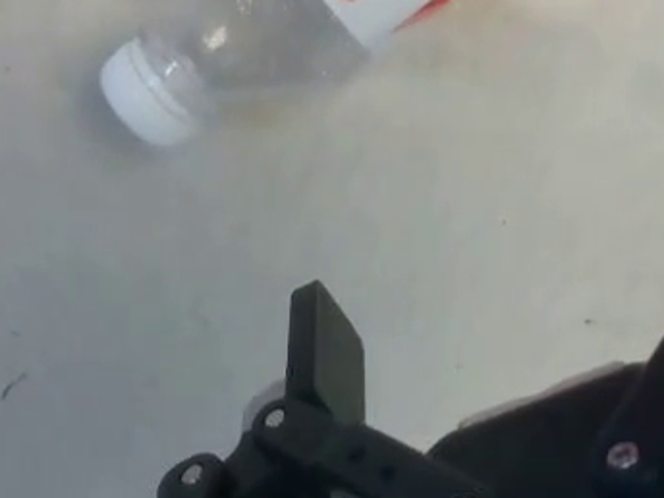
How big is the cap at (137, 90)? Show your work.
Physical size ≈ 3.0 cm
Opposite edges: (112, 56), (176, 143)
Size in the image = √((176 − 112)² + (143 − 56)²) = 108 px
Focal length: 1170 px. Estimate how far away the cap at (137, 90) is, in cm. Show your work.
Distance from the camera = focal length × physical size ÷ size in the image = 1170 × 3.0 ÷ 108 = 32.5 cm
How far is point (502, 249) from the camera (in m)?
0.438
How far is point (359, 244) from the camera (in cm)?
43.1
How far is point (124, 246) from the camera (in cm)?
42.2
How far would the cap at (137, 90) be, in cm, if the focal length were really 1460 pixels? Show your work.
Distance from the camera = focal length × physical size ÷ size in the image = 1460 × 3.0 ÷ 108 = 40.6 cm
